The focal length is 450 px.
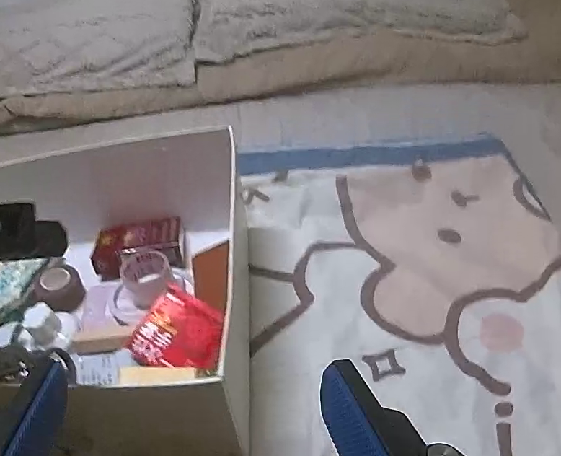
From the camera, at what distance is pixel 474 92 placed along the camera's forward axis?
72.9 cm

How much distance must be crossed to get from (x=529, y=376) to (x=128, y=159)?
0.392 m

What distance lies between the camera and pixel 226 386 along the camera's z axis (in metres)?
0.197

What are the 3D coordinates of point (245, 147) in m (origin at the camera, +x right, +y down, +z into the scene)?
(-0.048, -0.114, 0.627)

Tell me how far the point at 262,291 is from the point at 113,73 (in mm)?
573

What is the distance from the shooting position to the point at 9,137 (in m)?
0.752

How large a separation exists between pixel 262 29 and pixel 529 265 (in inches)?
23.84

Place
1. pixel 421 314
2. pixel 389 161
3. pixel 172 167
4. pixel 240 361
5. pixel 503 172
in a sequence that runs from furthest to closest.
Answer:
1. pixel 389 161
2. pixel 503 172
3. pixel 172 167
4. pixel 421 314
5. pixel 240 361

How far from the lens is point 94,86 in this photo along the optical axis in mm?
744

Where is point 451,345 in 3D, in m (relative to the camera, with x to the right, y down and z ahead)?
(0.136, 0.088, 0.320)

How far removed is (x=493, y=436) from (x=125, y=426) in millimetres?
238

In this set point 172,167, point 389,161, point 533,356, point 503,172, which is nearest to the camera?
point 533,356

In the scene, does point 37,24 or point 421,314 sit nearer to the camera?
point 421,314

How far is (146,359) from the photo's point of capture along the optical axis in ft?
1.012

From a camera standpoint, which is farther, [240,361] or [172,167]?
[172,167]

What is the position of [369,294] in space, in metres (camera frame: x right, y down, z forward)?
(0.076, 0.055, 0.369)

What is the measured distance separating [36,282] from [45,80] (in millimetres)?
549

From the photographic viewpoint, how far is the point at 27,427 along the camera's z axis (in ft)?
0.246

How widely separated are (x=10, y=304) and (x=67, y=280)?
6.1cm

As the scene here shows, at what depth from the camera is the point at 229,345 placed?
218 mm

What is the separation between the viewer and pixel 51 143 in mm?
716

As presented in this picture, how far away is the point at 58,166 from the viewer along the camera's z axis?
39.3 centimetres
